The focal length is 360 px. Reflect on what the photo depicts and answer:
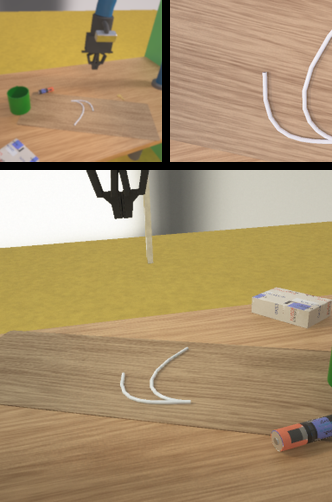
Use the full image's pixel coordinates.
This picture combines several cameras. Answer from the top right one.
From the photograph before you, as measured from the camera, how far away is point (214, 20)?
348 millimetres

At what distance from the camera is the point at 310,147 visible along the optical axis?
37.0 cm

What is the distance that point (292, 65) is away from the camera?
35.1 centimetres

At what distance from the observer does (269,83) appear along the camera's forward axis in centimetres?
35.8

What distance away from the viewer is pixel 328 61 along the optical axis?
13.65 inches
